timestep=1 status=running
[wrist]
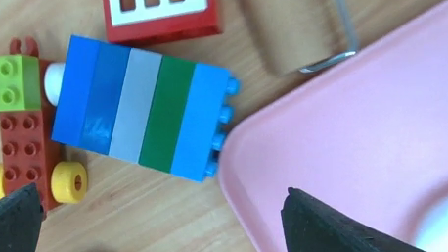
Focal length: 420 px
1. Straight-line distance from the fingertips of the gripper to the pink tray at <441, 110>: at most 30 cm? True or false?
true
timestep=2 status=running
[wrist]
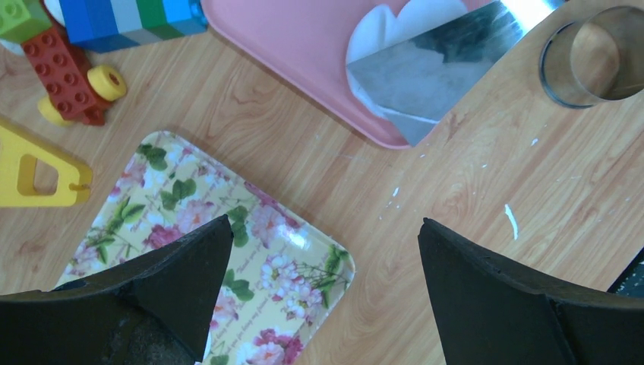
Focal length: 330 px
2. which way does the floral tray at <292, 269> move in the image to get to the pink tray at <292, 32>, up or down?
up
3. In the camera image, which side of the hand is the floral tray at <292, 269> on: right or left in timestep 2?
left
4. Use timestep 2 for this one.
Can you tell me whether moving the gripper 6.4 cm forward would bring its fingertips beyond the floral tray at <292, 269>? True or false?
true
